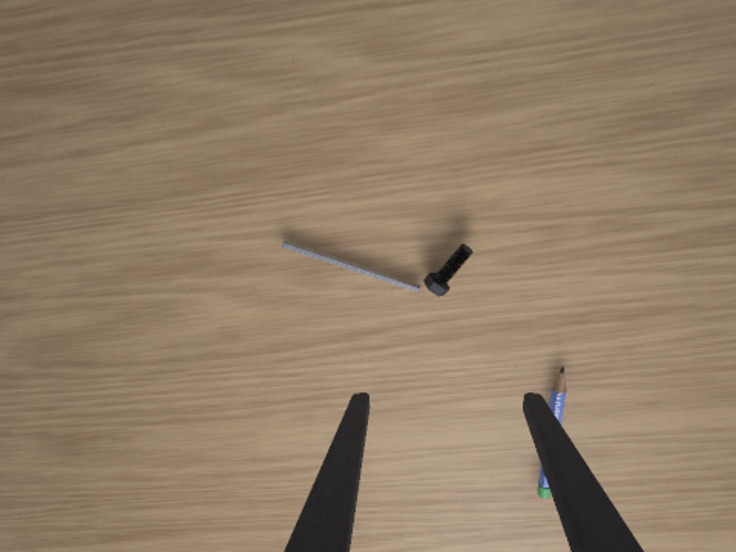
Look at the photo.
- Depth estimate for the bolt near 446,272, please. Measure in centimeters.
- Around 22.1 centimeters.
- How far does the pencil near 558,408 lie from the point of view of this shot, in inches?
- Around 9.8 inches.
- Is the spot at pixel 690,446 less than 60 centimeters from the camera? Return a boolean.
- True
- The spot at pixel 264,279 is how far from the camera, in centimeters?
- Around 25.0 centimeters.
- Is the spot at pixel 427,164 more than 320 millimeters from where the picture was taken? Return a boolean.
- False
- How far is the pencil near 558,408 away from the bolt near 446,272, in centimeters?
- Around 11.2 centimeters.
